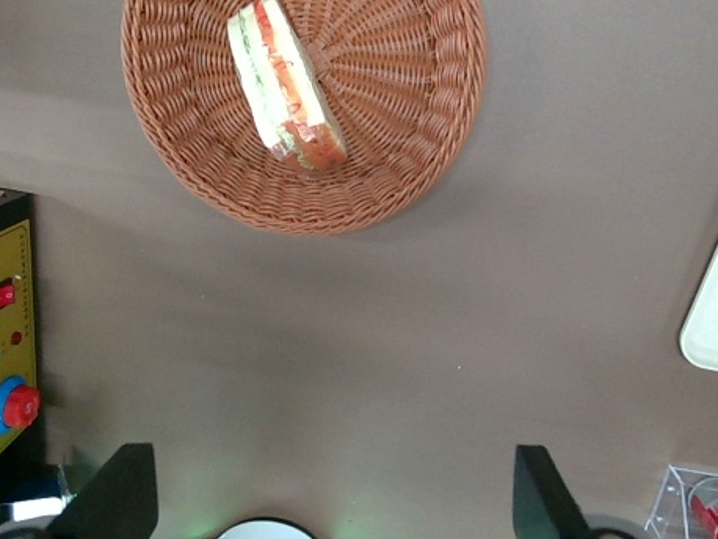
The vector from the sandwich at pixel column 284, row 85 to point column 535, row 331 has a length of 348 millimeters.
Point column 673, row 276 has a depth from the camera of 577 millimeters.
The distance between the lens and the sandwich at pixel column 284, row 85 is 448 millimeters.
The basket at pixel column 403, row 149 is at a depth of 541 millimeters.
